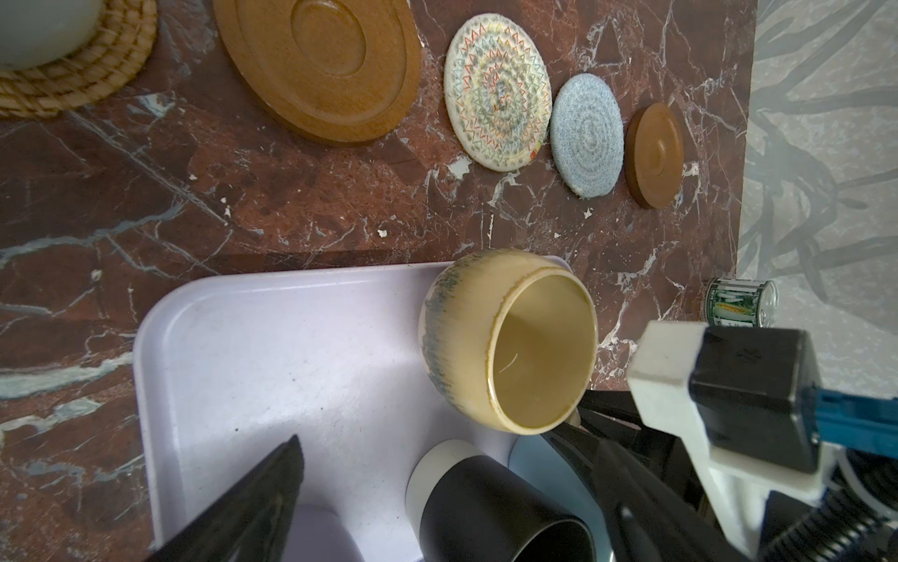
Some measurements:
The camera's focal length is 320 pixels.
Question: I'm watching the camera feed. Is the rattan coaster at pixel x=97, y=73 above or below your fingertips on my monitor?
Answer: above

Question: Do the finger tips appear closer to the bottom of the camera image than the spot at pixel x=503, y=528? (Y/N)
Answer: N

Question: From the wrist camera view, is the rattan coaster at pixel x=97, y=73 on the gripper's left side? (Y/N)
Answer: Y

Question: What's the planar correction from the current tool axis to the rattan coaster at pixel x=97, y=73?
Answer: 15.0 cm to the left, 10.1 cm up

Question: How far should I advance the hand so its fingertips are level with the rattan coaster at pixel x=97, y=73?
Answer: 9.6 cm

